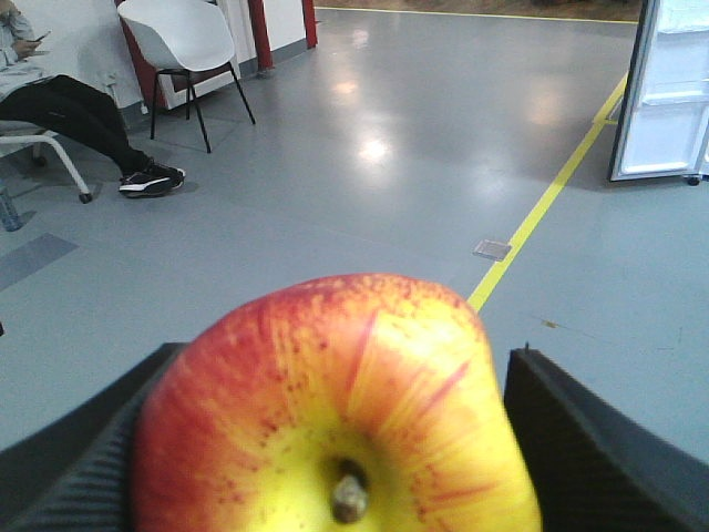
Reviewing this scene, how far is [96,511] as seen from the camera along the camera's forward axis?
0.256 feet

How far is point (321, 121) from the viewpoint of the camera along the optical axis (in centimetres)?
348.3

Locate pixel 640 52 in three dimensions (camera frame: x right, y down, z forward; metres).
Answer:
(1.102, -0.752, 2.109)

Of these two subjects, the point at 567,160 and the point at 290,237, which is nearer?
the point at 290,237

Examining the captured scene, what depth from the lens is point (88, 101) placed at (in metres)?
2.641

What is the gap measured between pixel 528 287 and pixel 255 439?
6.409 ft

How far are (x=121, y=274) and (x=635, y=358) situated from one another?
1865 mm

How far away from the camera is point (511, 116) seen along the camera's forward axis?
129.55 inches

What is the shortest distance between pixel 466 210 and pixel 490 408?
2380 mm

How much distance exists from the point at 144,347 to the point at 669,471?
6.306 feet

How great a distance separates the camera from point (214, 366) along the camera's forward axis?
3.57 inches

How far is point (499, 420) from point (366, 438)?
0.022 meters

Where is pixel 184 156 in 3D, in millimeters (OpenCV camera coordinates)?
(-975, -533, 3180)

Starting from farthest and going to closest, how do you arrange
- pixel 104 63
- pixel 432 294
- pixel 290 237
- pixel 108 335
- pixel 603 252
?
1. pixel 104 63
2. pixel 290 237
3. pixel 603 252
4. pixel 108 335
5. pixel 432 294

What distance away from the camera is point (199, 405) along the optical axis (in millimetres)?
89

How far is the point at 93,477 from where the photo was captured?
0.076 meters

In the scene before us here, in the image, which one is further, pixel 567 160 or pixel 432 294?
pixel 567 160

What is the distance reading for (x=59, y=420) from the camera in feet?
0.296

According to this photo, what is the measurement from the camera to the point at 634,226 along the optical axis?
2.201 meters

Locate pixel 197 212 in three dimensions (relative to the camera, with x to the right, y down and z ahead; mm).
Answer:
(-735, -173, 2601)

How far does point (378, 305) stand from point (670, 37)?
2454 millimetres

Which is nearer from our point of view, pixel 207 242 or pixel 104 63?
pixel 207 242

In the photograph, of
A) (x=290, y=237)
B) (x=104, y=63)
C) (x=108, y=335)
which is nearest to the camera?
(x=108, y=335)
